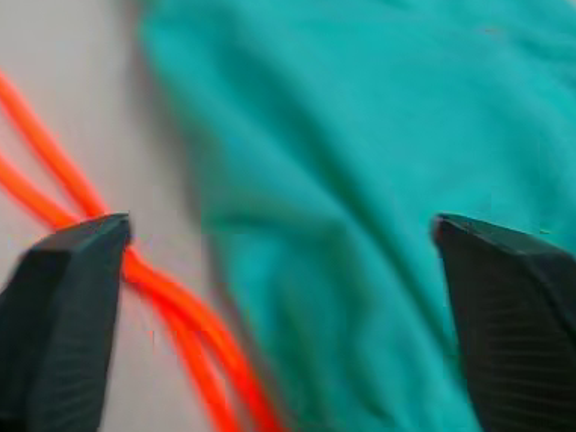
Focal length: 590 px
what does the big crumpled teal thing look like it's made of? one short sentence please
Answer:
it looks like it's made of soft fabric.
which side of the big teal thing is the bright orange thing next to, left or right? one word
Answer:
left
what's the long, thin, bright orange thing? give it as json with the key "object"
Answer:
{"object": "cord"}
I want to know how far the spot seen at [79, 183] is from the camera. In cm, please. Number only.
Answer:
17.9
